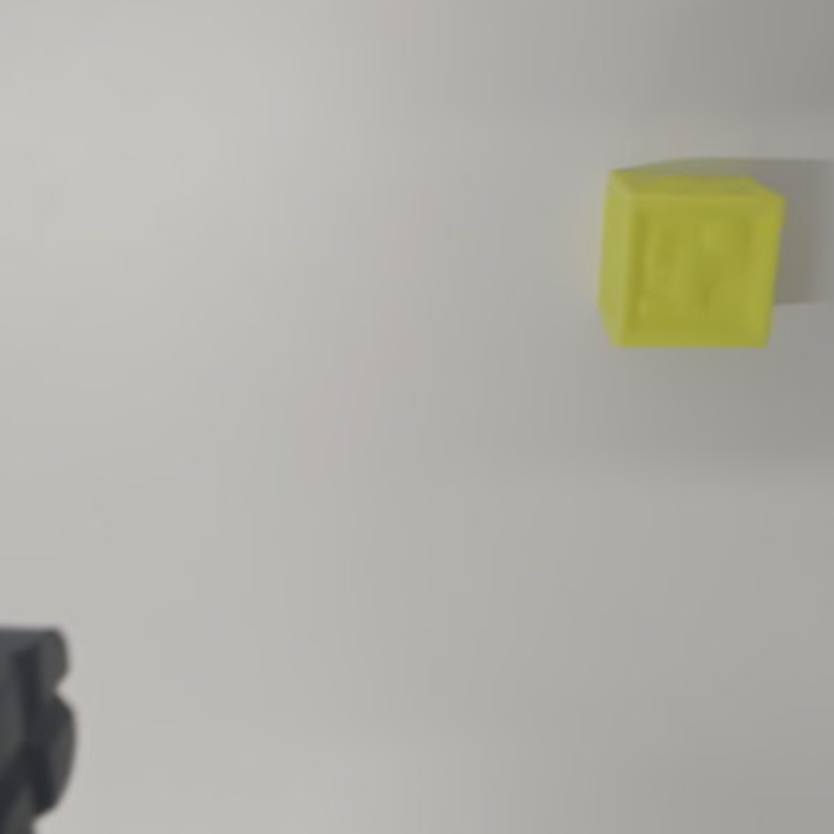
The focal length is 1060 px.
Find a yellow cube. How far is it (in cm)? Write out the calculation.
Pixel: (689, 239)
Opposite edges: (602, 255), (776, 266)
Span in the image = √((776 − 602)² + (266 − 255)²) = 174 px
Real span ≈ 6.3 cm
Depth = focal length × real span / span in the image = 1060 × 6.3 / 174 = 38.4 cm
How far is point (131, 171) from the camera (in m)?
0.407
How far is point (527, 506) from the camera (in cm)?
45.0
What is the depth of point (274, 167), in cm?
40.8
